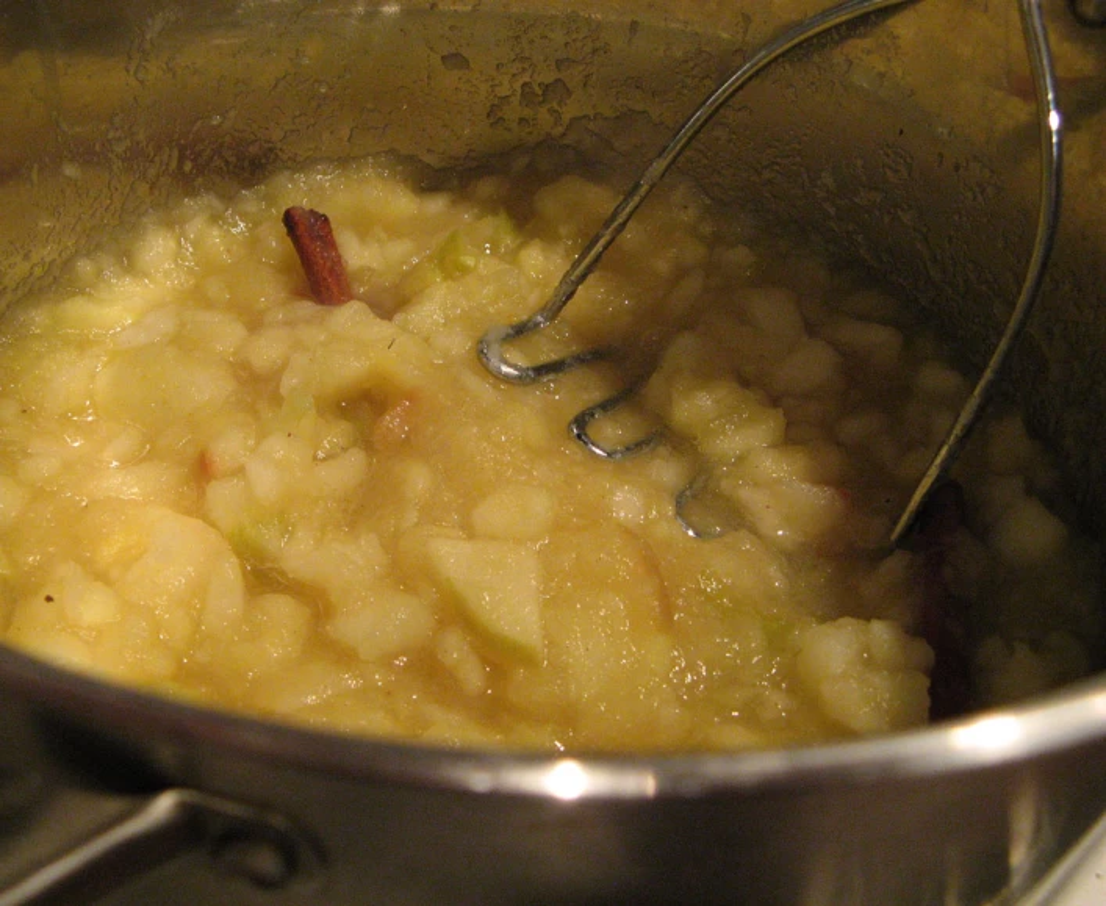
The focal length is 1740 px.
Please compute the straight-line distance between the apple chunk near [493, 590] and the cinnamon stick near [318, 255]. In cm, please. Answer in JSON.
Answer: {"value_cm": 10.6}
Please tell me the depth of the apple chunk near [493, 590] as seen from the camera. In cm, please. Answer in JSON.
Answer: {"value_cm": 33.5}
Does the cinnamon stick near [318, 255] stretch wider than 2 centimetres? Answer in JSON.
Answer: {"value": false}
